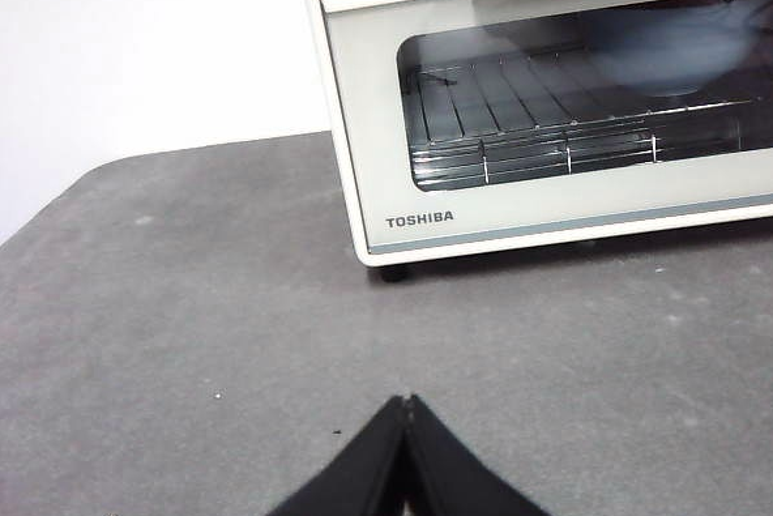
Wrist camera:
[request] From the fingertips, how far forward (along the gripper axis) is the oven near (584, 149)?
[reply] Around 248 millimetres to go.
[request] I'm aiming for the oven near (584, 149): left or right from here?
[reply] That's right.
